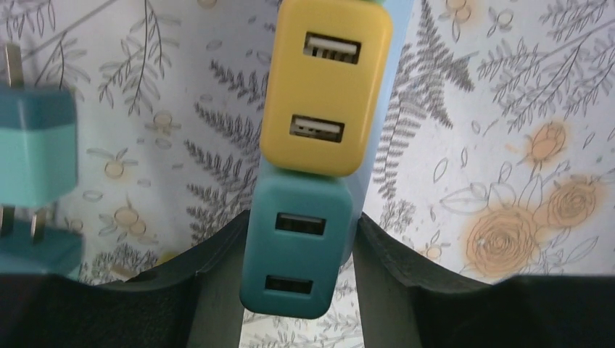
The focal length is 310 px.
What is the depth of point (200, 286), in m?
0.08
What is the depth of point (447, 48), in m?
0.14
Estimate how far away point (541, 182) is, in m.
0.16
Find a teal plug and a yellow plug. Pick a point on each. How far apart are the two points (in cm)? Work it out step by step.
Teal plug: pixel (302, 202), depth ≈ 8.0 cm
Yellow plug: pixel (333, 32), depth ≈ 6.7 cm
Offset in the image plane ≈ 3.8 cm
Depth offset = 8.0 - 6.7 = 1.3 cm
Distance = sqrt(offset in the image plane^2 + depth offset^2) = sqrt(3.8^2 + 1.3^2) = 4.0 cm
